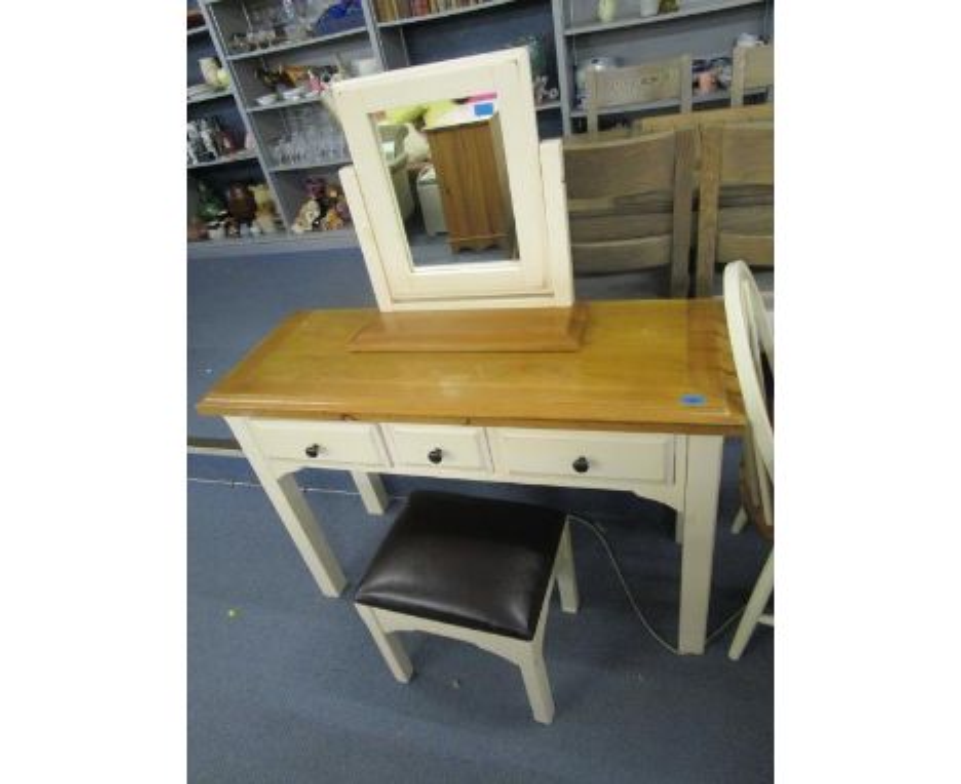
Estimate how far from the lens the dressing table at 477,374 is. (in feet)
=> 5.2 feet
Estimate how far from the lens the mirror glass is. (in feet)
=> 5.7 feet
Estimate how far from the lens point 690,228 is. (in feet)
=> 7.5 feet
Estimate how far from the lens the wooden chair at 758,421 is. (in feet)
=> 4.2 feet
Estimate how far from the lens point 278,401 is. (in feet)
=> 5.4 feet
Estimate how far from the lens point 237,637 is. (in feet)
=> 7.5 feet
